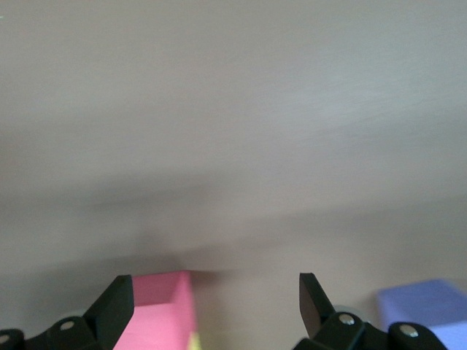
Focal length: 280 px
whats the distance to the red block @ column 157, row 310 from the gripper fingers
(in mm) Roughly is fine. Answer: around 81 mm
What distance separates the loose purple block @ column 423, row 310 from the camera, in mm? Roughly is fine. Answer: around 232 mm
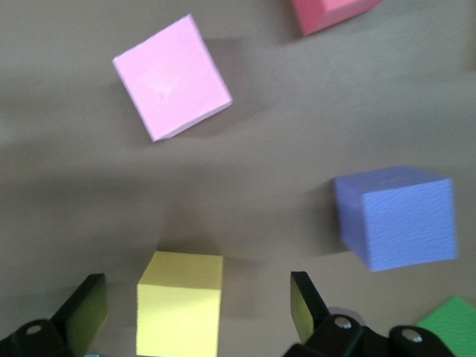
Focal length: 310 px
whats the distance to the yellow cube from the gripper fingers
(in mm) Roughly is fine. Answer: around 85 mm
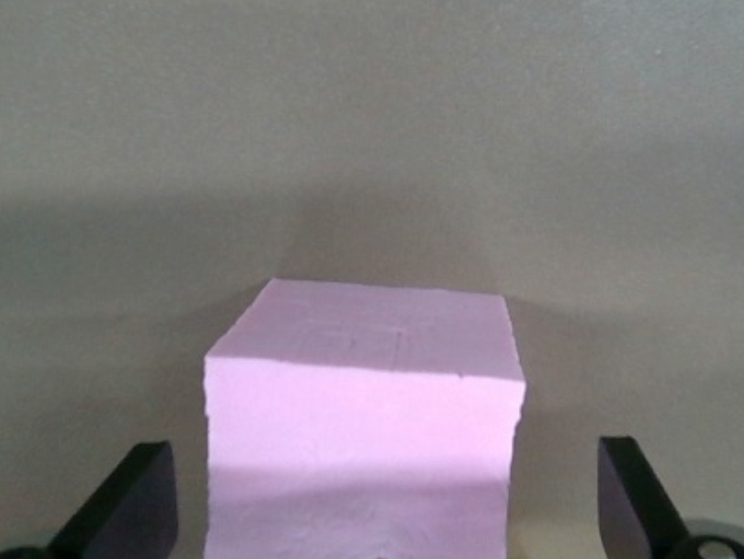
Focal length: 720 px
whats the distance to the pink block @ column 364, row 476 from the gripper fingers
(in mm) Roughly is fine. Answer: around 29 mm
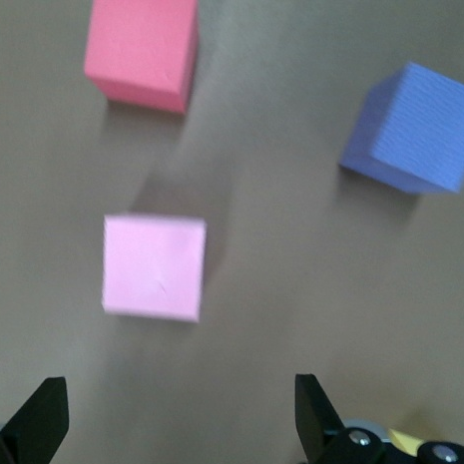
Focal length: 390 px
whats the distance to the red cube @ column 143, row 53 from the gripper fingers
(in mm) Roughly is fine. Answer: around 186 mm
